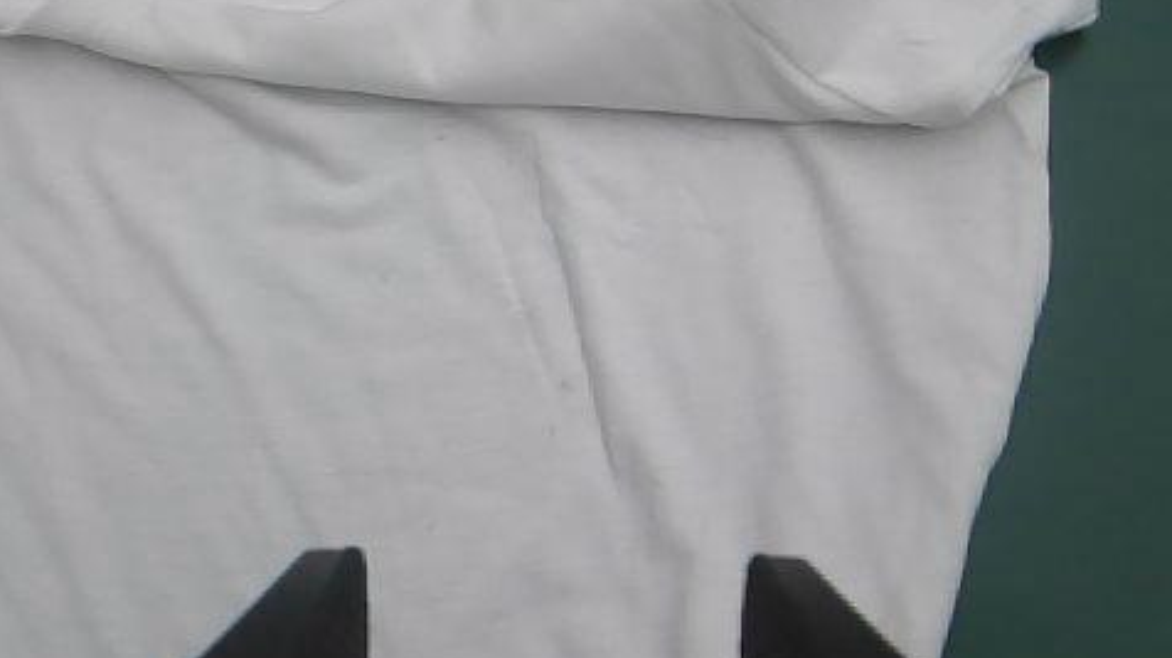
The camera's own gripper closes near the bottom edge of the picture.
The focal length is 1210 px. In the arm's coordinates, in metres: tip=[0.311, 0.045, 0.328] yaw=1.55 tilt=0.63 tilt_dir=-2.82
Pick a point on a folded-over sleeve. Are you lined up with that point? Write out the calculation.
Folded-over sleeve: at (887, 8)
Going straight down, the gripper lands at: (735, 614)
Offset right in the picture: about 0.049 m
Offset up in the picture: about 0.182 m
Picture right, in the arm's axes = (cos(yaw), sin(yaw)) = (cos(1.55), sin(1.55)) = (0.021, 1.000)
Picture up, in the arm's axes = (-sin(yaw), cos(yaw)) = (-1.000, 0.021)
Move = offset right * picture right + offset up * picture up = 0.049 * (0.021, 1.000) + 0.182 * (-1.000, 0.021) = (-0.181, 0.053) m
Goal = tip + move = (0.311, 0.045) + (-0.181, 0.053) = (0.130, 0.098) m
Length of the move = sqrt((-0.181)^2 + 0.053^2) = 0.189 m
Lined up (within 0.02 m)? 0.189 >= 0.02, so no
